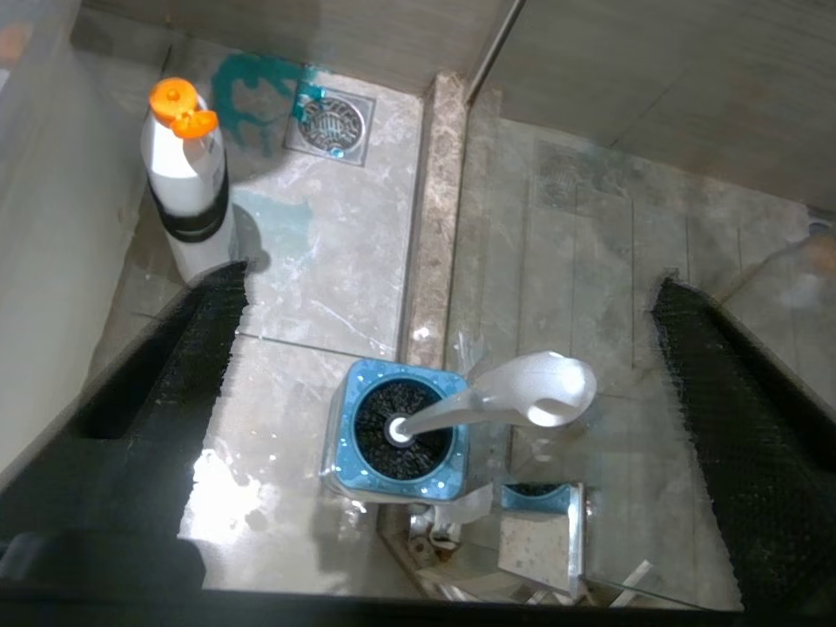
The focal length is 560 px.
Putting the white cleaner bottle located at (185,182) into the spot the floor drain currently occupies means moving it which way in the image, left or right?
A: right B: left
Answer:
A
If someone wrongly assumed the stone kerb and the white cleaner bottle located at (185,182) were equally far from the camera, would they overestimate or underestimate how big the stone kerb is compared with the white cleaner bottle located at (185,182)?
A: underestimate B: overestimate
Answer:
A
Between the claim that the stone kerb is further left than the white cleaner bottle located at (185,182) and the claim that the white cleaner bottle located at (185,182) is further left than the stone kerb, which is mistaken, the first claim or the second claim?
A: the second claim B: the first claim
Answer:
B
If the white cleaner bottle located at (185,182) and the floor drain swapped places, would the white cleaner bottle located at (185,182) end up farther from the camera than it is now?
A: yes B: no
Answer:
A
